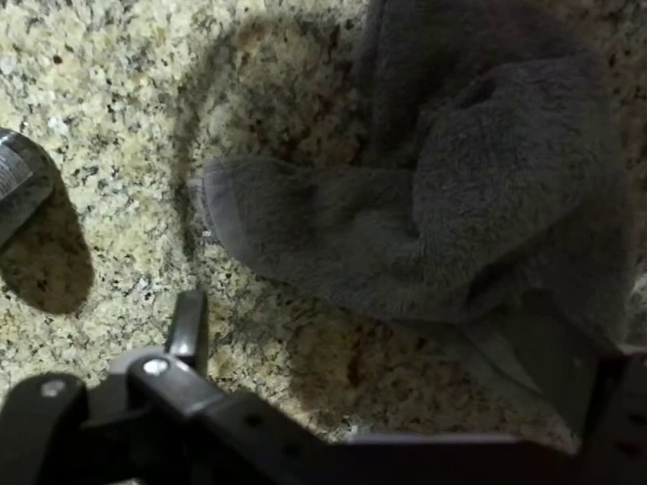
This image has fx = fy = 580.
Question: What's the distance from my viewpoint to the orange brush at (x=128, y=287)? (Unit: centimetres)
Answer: I don't see an orange brush.

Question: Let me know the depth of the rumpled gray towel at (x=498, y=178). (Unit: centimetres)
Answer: approx. 28.0 cm

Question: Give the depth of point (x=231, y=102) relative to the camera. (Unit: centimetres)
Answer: approx. 35.1 cm

